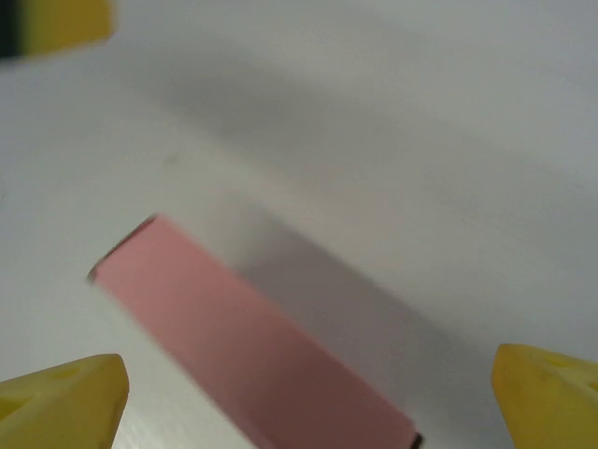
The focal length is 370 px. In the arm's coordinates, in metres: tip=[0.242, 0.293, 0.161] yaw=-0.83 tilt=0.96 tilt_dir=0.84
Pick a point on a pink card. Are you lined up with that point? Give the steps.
Pink card: at (287, 393)
Spot straight below the gripper: (322, 380)
Gap right in the picture ≈ -0.013 m
Gap up in the picture ≈ -0.005 m
Picture right, in the arm's axes = (cos(yaw), sin(yaw)) = (cos(-0.83), sin(-0.83)) = (0.675, -0.738)
Picture up, in the arm's axes = (-sin(yaw), cos(yaw)) = (0.738, 0.675)
Move = gap right · picture right + gap up · picture up = -0.013 · (0.675, -0.738) + (-0.005) · (0.738, 0.675) = (-0.012, 0.006) m
Target = tip + move = (0.242, 0.293) + (-0.012, 0.006) = (0.230, 0.299) m
Distance to move = √((-0.012)² + 0.006²) = 0.013 m
Lined up (within 0.02 m)? 0.013 < 0.02, so yes
